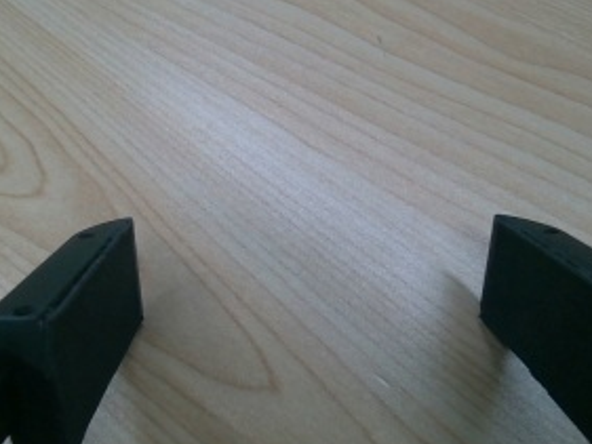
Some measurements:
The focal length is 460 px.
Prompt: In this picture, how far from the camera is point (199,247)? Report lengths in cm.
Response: About 11.0 cm.

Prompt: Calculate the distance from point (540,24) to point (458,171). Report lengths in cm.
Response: Somewhere around 7.1 cm.

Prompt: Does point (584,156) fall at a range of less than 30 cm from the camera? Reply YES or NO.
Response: YES

